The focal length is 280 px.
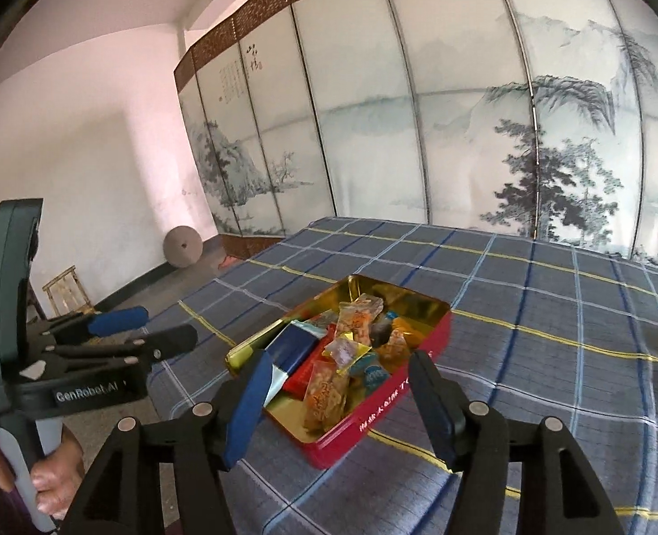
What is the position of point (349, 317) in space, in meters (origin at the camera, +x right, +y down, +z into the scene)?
(0.025, 0.062, 0.339)

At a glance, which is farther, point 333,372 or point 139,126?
point 139,126

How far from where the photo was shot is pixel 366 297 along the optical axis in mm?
406

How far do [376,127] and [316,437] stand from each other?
3.945 ft

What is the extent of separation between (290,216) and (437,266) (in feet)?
4.34

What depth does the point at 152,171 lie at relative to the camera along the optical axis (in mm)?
2409

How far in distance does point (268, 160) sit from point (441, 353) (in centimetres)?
158.0

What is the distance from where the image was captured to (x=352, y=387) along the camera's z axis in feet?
0.97

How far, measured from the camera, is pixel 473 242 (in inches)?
21.95

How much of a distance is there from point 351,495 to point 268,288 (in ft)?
1.41

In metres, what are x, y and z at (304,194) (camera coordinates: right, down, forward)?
(-0.140, -0.419, 1.539)

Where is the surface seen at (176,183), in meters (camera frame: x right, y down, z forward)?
(-1.712, -0.963, 2.652)

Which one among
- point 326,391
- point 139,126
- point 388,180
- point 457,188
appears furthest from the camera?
point 139,126

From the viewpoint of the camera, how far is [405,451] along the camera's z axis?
0.20 meters

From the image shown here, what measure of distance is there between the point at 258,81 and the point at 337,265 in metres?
1.39

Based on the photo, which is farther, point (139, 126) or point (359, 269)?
point (139, 126)

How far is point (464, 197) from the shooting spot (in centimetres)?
101.9

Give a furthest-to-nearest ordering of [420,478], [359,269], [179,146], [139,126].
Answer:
[179,146]
[139,126]
[359,269]
[420,478]

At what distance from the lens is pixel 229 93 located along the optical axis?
4.882 ft

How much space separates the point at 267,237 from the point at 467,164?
1.45 meters

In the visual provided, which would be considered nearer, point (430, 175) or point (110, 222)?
point (430, 175)

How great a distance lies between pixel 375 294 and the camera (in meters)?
0.41

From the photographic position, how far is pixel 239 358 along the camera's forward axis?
322 millimetres
